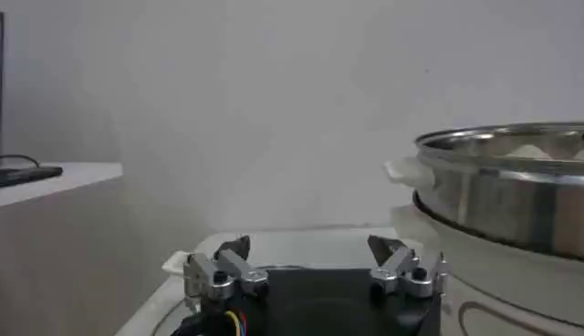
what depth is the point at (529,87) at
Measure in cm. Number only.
57.6
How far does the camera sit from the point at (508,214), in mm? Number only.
235
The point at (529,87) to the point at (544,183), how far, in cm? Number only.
48.8
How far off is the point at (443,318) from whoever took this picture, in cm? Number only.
30.9
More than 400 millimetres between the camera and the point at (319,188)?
yep
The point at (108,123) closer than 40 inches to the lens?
yep
